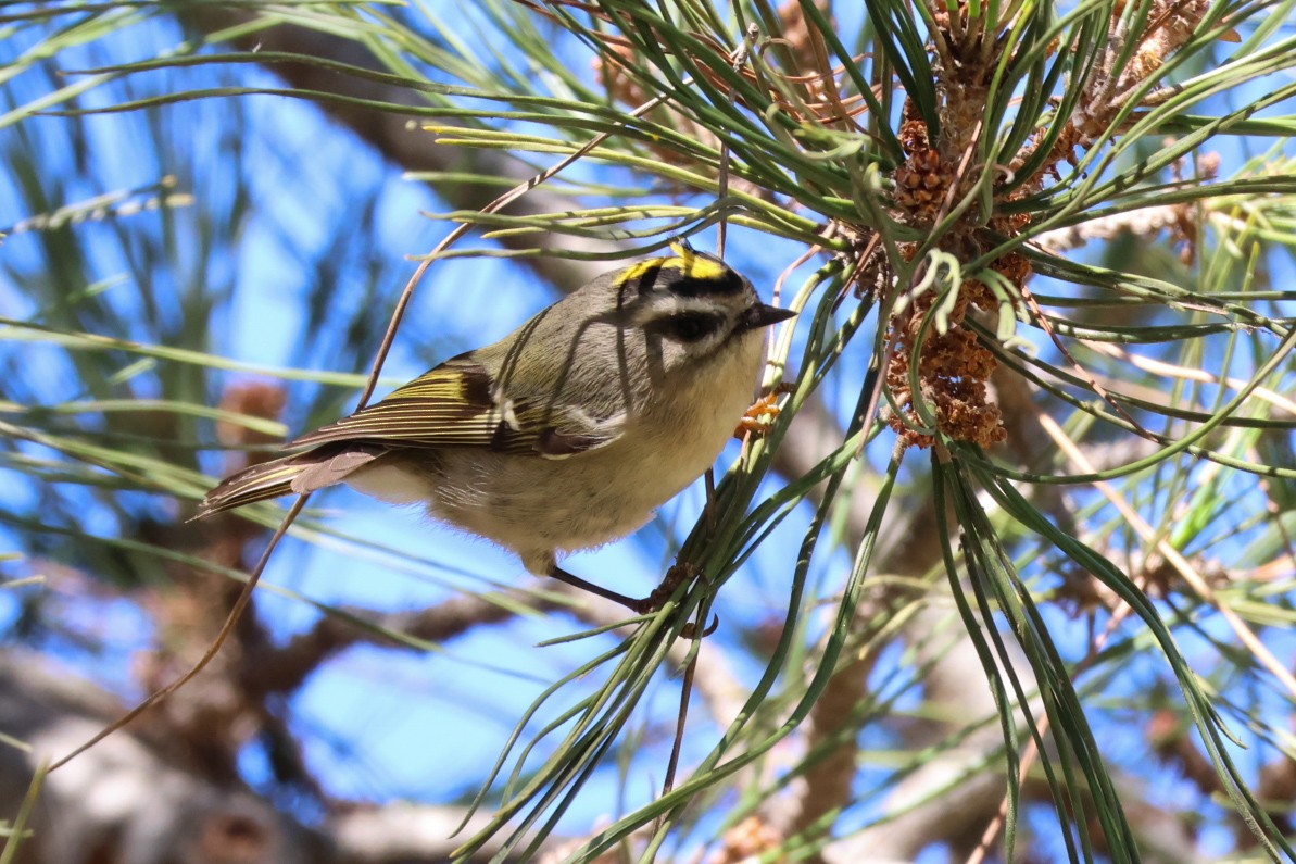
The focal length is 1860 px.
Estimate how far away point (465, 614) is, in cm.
36.0
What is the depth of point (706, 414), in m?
0.25
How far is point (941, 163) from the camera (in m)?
0.19
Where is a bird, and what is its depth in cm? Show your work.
Location: (556, 416)
Edge pixels: (199, 515), (794, 313)
Size in pixels = √((794 - 199)² + (515 - 313)²) = 628 px
Physical size ≈ 9.2 cm
Depth = focal length · physical size / size in pixels = 1860 · 9.2 / 628 = 27.2 cm
